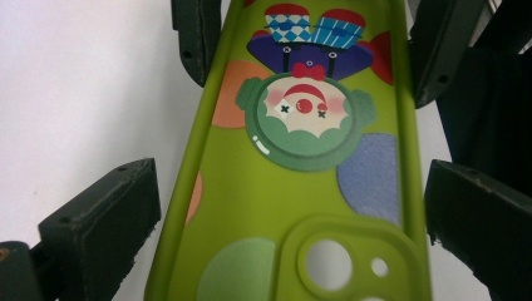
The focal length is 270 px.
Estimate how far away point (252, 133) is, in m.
0.093
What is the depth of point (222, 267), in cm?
7.6
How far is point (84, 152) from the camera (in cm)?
17.1
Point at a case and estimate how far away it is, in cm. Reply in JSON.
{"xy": [295, 188], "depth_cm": 8.5}
